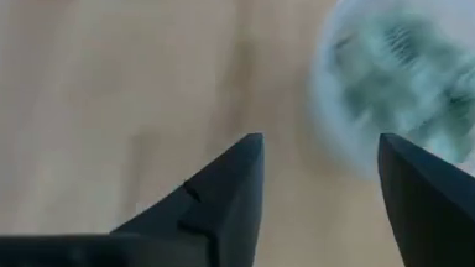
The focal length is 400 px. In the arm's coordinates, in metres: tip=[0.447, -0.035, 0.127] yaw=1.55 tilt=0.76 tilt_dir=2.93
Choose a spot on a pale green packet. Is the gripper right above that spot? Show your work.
Pale green packet: at (416, 82)
Spot straight below the gripper: (268, 204)
Error right in the picture: about 0.059 m
Error up in the picture: about 0.050 m
Picture right, in the arm's axes = (cos(yaw), sin(yaw)) = (cos(1.55), sin(1.55)) = (0.021, 1.000)
Picture up, in the arm's axes = (-sin(yaw), cos(yaw)) = (-1.000, 0.021)
Move = error right * picture right + error up * picture up = 0.059 * (0.021, 1.000) + 0.050 * (-1.000, 0.021) = (-0.049, 0.060) m
New position = tip + move = (0.447, -0.035) + (-0.049, 0.060) = (0.398, 0.025) m
Distance to move = sqrt((-0.049)^2 + 0.060^2) = 0.077 m
Lined up (within 0.02 m)? 0.077 >= 0.02, so no
